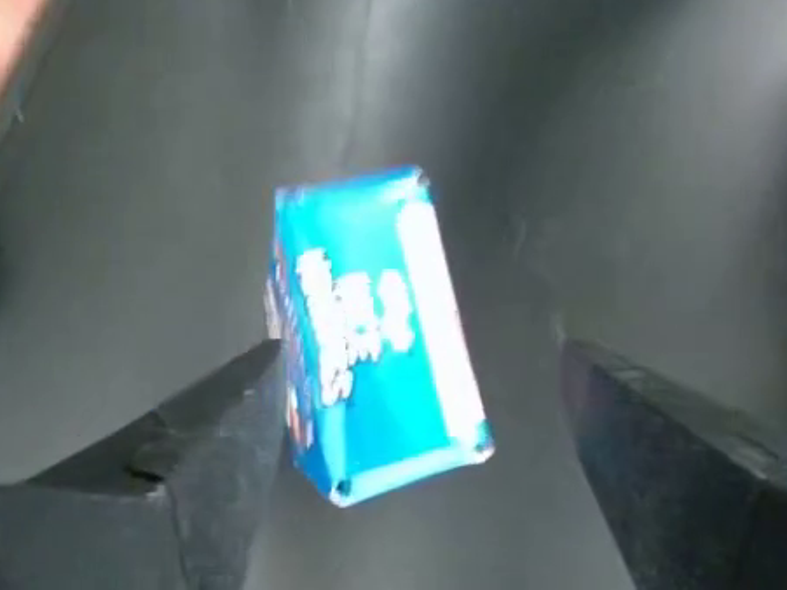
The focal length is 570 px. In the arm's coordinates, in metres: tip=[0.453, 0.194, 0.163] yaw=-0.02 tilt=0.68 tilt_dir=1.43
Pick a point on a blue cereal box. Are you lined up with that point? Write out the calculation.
Blue cereal box: at (384, 412)
Where the gripper would land if lowered straight down: (418, 382)
Offset right in the picture ~ -0.008 m
Offset up in the picture ~ -0.007 m
Picture right, in the arm's axes = (cos(yaw), sin(yaw)) = (cos(-0.02), sin(-0.02)) = (1.000, -0.020)
Picture up, in the arm's axes = (-sin(yaw), cos(yaw)) = (0.020, 1.000)
Move = offset right * picture right + offset up * picture up = -0.008 * (1.000, -0.020) + (-0.007) * (0.020, 1.000) = (-0.008, -0.007) m
New position = tip + move = (0.453, 0.194) + (-0.008, -0.007) = (0.445, 0.187) m
Distance to move = sqrt((-0.008)**2 + (-0.007)**2) = 0.011 m
Lined up (within 0.02 m)? 0.011 < 0.02, so yes
